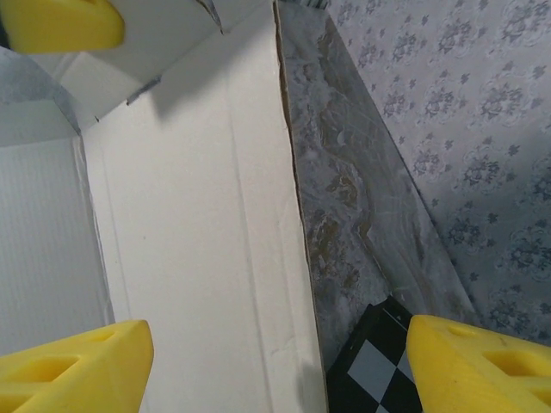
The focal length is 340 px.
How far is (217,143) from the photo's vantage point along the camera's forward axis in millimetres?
119

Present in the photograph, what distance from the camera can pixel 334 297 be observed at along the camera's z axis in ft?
1.263

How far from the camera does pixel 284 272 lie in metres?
0.102

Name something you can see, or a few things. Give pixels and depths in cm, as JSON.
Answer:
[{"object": "paper box", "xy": [189, 241], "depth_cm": 14.5}, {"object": "checkerboard", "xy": [379, 366], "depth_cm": 32.1}]

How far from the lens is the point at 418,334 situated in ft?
0.287

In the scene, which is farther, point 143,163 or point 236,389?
point 143,163

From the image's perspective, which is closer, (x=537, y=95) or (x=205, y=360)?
(x=205, y=360)

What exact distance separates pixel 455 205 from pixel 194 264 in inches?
17.14

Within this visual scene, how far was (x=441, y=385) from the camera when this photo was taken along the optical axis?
7.7 cm

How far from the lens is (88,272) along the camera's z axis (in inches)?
8.84

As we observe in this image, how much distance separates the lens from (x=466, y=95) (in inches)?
17.37

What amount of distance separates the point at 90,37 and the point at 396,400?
0.357 meters

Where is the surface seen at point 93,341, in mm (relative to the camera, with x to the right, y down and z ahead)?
(-43, 31, 78)

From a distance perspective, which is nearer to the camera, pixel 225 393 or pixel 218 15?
pixel 218 15

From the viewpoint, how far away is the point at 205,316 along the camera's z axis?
0.475 feet

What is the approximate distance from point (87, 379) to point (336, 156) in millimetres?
461

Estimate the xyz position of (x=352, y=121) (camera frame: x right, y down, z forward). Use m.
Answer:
(0.124, -0.139, 0.547)

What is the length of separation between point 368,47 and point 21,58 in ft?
1.688
